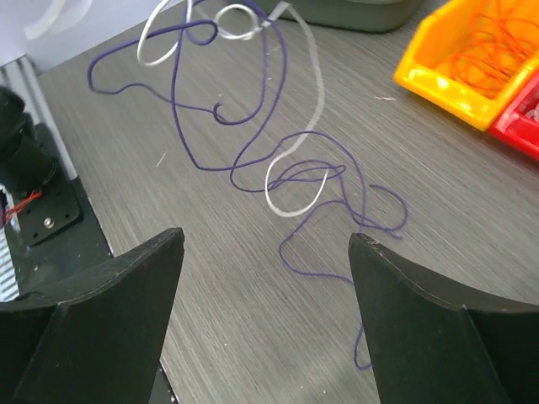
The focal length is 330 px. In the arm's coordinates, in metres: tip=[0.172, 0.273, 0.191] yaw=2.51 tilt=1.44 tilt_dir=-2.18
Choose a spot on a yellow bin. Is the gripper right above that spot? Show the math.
Yellow bin: pixel (422, 71)
Where the gripper would land: (296, 325)
Offset right in the picture ≈ 0.155 m
Offset up in the picture ≈ 0.254 m
Picture right, in the arm's axes = (cos(yaw), sin(yaw)) = (cos(2.51), sin(2.51)) = (-0.807, 0.590)
Picture up, in the arm's axes = (-sin(yaw), cos(yaw)) = (-0.590, -0.807)
Move = offset right × picture right + offset up × picture up = 0.155 × (-0.807, 0.590) + 0.254 × (-0.590, -0.807) = (-0.275, -0.114) m
New position = tip + move = (0.172, 0.273) + (-0.275, -0.114) = (-0.103, 0.159) m
Distance to move = √((-0.275)² + (-0.114)²) = 0.298 m
Lined up (within 0.02 m)? 0.298 ≥ 0.02, so no
